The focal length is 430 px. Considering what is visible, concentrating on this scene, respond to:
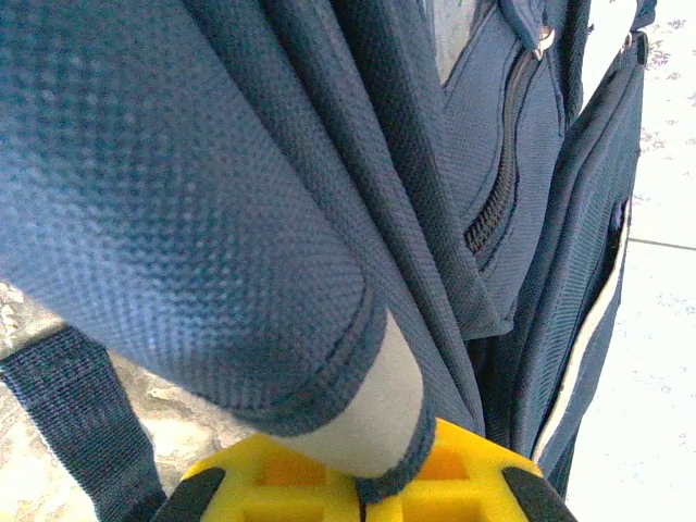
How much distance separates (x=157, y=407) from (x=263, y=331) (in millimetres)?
130

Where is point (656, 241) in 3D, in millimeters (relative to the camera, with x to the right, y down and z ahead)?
(443, -29, 618)

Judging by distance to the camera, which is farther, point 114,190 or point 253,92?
point 253,92

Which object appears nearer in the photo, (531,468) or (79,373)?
(531,468)

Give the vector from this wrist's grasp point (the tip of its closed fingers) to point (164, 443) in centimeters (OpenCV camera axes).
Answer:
(-7.3, 3.4, 6.7)

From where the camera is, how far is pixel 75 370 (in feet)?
0.427

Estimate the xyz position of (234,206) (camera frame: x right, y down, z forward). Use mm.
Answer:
(-13, -6, 48)

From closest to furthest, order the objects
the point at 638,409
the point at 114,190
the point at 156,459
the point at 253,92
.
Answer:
the point at 114,190
the point at 253,92
the point at 156,459
the point at 638,409

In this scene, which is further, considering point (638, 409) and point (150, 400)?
point (638, 409)

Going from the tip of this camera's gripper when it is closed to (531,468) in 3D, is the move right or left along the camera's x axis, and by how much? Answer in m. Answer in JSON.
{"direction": "right", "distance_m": 0.025}

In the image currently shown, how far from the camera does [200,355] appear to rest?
49 mm

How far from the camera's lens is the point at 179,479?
16.9 cm

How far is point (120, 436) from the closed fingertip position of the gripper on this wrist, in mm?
99

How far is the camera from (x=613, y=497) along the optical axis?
499mm

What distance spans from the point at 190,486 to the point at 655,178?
62.7cm

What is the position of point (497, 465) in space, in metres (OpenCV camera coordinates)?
(0.021, 0.030, 0.062)

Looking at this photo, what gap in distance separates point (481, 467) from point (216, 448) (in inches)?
5.83

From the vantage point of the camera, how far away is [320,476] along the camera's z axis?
0.215 ft

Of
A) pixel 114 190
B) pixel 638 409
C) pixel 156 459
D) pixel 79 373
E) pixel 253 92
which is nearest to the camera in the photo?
pixel 114 190

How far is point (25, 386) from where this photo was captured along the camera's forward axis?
12.2cm

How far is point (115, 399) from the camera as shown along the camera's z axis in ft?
0.462

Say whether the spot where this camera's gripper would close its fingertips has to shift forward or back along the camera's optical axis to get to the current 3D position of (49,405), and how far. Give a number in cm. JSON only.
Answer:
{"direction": "forward", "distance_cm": 3.4}

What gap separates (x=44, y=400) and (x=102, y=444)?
26mm

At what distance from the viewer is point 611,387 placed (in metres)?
0.565

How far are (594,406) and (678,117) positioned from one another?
0.365 m

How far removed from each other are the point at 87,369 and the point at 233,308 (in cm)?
11.3

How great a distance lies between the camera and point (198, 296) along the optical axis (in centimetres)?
4.7
